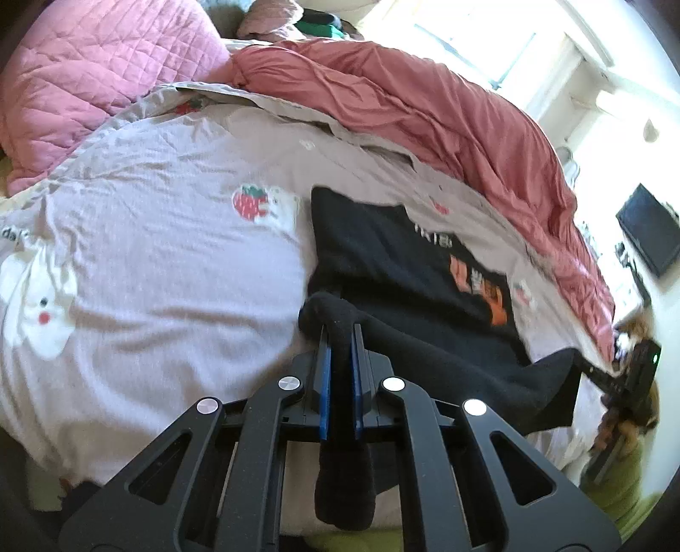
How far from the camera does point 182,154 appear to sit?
11.81 inches

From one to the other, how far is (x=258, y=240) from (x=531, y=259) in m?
0.847

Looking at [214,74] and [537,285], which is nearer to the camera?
[214,74]

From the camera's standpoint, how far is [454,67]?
7.489 feet

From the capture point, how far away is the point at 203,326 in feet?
0.586

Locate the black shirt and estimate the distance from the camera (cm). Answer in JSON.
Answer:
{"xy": [395, 259], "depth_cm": 31.3}

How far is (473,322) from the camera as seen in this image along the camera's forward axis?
32.8 cm

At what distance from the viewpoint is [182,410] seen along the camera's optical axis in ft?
0.428

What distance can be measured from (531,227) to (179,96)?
40.12 inches

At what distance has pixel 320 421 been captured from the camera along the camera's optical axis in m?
0.065

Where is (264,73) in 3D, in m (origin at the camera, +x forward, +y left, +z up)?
(0.526, 0.198, 0.522)

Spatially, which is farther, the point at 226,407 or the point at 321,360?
the point at 321,360

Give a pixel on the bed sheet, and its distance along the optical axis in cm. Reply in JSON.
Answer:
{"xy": [170, 255], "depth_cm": 20.8}

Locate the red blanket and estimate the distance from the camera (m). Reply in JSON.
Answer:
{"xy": [425, 115], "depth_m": 0.596}

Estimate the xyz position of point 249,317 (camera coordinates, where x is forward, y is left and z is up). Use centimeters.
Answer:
(20.5, 7.5, -3.8)

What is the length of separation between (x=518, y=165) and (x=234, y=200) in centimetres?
85.8

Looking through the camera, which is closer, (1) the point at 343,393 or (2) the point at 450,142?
(1) the point at 343,393

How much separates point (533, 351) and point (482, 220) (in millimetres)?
386

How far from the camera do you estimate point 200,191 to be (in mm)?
279

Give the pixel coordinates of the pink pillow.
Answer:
(85, 72)

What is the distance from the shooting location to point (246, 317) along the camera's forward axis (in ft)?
0.666
